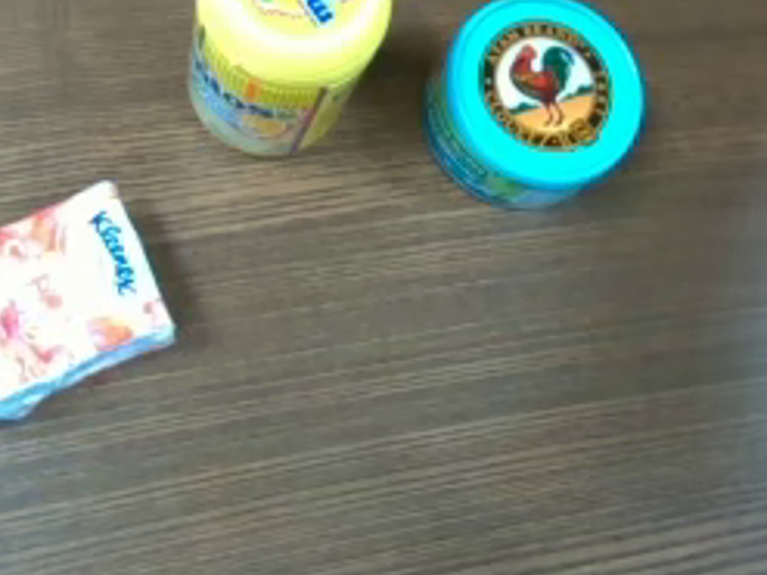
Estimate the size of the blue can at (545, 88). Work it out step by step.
True size ≈ 8.0 cm
Endpoints: (480, 198), (593, 9)
Size in pixels = √((593 - 480)² + (198 - 9)²) = 220 px
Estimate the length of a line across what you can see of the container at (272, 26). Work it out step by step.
True size ≈ 5.4 cm
Endpoints: (198, 20), (383, 36)
Size in pixels = √((383 - 198)² + (36 - 20)²) = 186 px
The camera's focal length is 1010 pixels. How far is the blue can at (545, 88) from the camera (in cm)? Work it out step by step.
Distance = focal length · true size / size in pixels = 1010 · 8.0 / 220 = 36.7 cm
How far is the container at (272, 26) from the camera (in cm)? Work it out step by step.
Distance = focal length · true size / size in pixels = 1010 · 5.4 / 186 = 29.3 cm
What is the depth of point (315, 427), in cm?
34.2
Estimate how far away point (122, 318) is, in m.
0.311
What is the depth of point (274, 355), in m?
0.347
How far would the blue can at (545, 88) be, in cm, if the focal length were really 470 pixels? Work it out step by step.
Distance = focal length · true size / size in pixels = 470 · 8.0 / 220 = 17.1 cm
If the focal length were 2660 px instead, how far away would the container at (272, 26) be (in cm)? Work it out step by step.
Distance = focal length · true size / size in pixels = 2660 · 5.4 / 186 = 77.2 cm
